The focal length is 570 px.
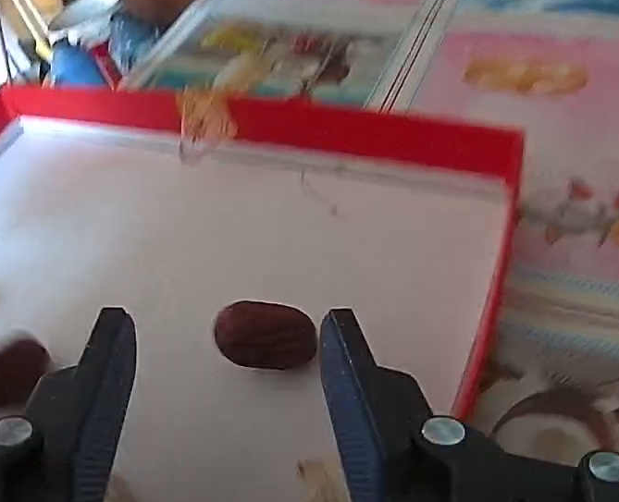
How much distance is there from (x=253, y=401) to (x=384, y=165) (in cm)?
8.6

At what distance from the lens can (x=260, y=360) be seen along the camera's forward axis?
5.83 inches

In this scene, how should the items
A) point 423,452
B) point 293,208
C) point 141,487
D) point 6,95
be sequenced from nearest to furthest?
point 423,452 → point 141,487 → point 293,208 → point 6,95

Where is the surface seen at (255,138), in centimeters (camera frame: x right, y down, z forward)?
(-1.9, -4.0, 19.8)

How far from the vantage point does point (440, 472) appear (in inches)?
3.06

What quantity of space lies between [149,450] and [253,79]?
0.569ft

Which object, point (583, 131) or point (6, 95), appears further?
point (6, 95)

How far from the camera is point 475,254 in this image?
0.526 ft

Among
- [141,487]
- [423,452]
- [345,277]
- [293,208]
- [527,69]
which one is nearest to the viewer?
[423,452]

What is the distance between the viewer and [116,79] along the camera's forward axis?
1.529m

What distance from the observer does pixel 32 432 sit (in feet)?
0.242

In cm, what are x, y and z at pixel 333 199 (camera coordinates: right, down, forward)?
(0.8, -1.7, 18.6)

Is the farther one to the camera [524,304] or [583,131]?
[583,131]

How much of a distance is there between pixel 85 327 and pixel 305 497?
3.64 inches

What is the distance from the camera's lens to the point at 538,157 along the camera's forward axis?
0.596ft

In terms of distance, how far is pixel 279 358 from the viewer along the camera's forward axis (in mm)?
148

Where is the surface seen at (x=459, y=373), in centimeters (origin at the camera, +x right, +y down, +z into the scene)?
(3.8, 3.1, 13.9)

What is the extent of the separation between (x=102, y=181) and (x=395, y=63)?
13.5 centimetres

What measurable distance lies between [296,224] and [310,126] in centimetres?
3.3

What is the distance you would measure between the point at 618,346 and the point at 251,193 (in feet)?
0.423

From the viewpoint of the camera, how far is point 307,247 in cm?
17.7

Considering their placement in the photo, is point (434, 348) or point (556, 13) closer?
point (434, 348)

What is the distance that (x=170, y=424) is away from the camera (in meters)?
0.147
